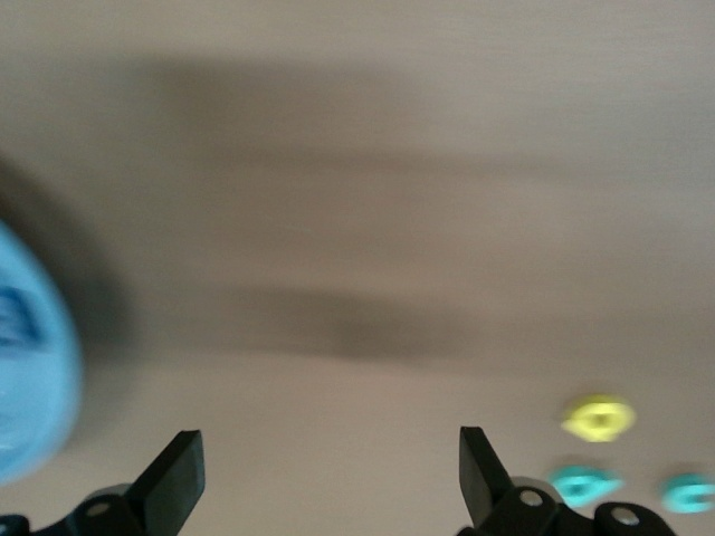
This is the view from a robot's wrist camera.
The spot at [581, 123] and the spot at [323, 453]: which is further from the camera?

The spot at [323, 453]

The spot at [689, 63] and the spot at [571, 258]: which is further from the camera?

The spot at [571, 258]

The spot at [231, 106] and the dark blue letter at [17, 318]: which is further from the camera?

The dark blue letter at [17, 318]

The spot at [200, 48] and the blue plate at [28, 380]: which is further from the camera?

The blue plate at [28, 380]

Check whether the distance from the camera to the spot at [403, 260] is below 40 cm. Return a boolean.

True

From the dark blue letter at [17, 318], how far is the blue plate at [28, 380]? I need it in centimeters.

3.9 cm

